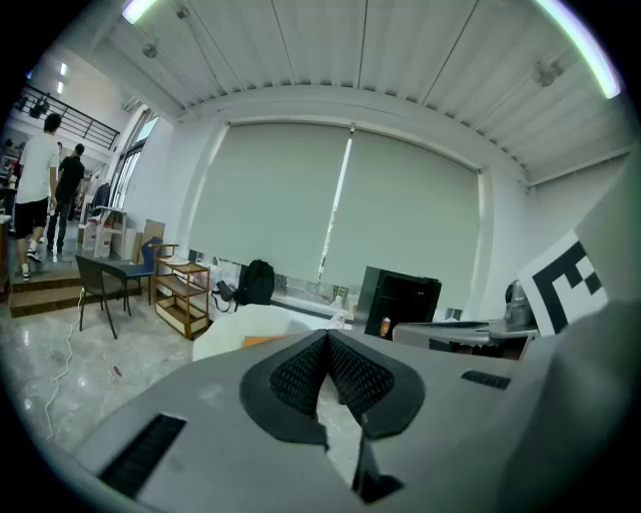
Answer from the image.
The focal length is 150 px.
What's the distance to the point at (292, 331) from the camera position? around 1.09 m
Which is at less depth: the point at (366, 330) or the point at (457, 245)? the point at (366, 330)
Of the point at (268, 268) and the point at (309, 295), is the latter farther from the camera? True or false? true
